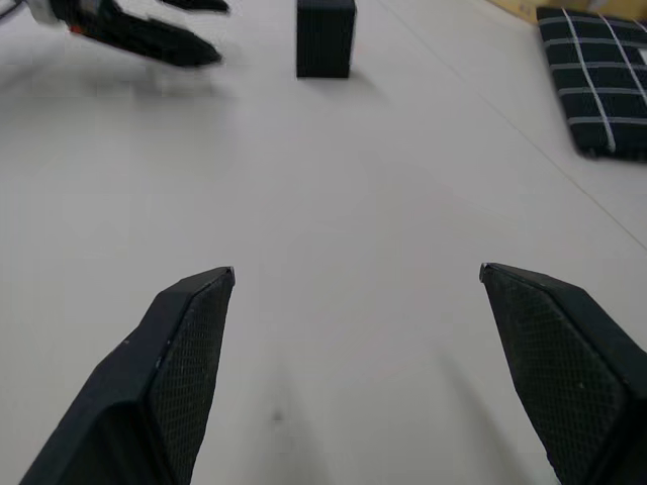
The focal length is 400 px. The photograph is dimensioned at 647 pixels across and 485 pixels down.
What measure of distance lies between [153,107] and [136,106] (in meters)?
0.01

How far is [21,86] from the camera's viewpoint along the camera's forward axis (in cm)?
28.3

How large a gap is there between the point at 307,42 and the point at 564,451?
290 mm

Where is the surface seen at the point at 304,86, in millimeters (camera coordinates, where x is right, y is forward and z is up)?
(-11, 304, 119)

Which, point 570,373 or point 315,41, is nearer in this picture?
point 570,373

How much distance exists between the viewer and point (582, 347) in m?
0.06

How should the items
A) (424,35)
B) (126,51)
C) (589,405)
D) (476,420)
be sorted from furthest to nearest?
(424,35)
(126,51)
(476,420)
(589,405)

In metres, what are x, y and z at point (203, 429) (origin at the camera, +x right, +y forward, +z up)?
(-0.023, 0.078, -0.037)

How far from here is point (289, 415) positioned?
0.483 ft

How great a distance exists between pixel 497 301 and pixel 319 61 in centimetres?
25.8

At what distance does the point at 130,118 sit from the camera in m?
0.27

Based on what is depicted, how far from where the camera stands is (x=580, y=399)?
0.209 ft

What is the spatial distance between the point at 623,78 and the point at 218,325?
0.35 m

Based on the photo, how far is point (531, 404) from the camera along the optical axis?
0.259ft

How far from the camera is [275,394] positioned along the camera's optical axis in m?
0.15

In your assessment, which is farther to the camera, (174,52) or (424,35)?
(424,35)

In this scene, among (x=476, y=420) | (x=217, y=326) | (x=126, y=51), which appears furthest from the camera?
(x=126, y=51)

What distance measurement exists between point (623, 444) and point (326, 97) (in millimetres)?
279

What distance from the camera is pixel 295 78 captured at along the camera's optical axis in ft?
1.01

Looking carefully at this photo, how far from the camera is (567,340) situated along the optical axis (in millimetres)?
67

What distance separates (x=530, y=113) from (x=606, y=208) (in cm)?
9.8

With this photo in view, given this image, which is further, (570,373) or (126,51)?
(126,51)

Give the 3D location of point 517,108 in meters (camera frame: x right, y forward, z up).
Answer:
(0.151, 0.302, 0.102)
